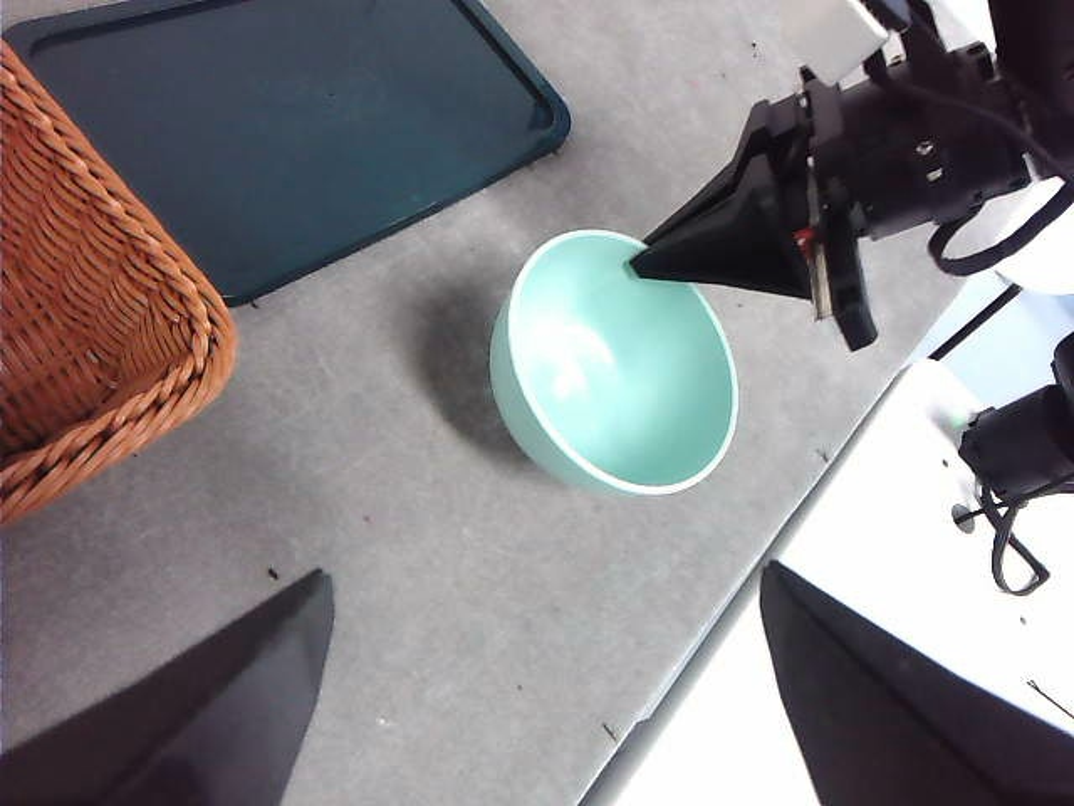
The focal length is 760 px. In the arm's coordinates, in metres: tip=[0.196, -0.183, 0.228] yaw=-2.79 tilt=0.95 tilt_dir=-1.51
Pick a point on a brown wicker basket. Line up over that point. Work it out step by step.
Brown wicker basket: pixel (118, 334)
Spot straight below the gripper: (351, 743)
Error right in the picture ≈ -0.111 m
Error up in the picture ≈ 0.135 m
Picture right, in the arm's axes = (cos(yaw), sin(yaw)) = (cos(-2.79), sin(-2.79)) = (-0.939, -0.344)
Picture up, in the arm's axes = (-sin(yaw), cos(yaw)) = (0.344, -0.939)
Move = error right * picture right + error up * picture up = -0.111 * (-0.939, -0.344) + 0.135 * (0.344, -0.939) = (0.151, -0.089) m
Goal = tip + move = (0.196, -0.183) + (0.151, -0.089) = (0.347, -0.272) m
Length of the move = sqrt(0.151^2 + (-0.089)^2) = 0.175 m
Lined up before the move (within 0.02 m)? 0.175 >= 0.02, so no
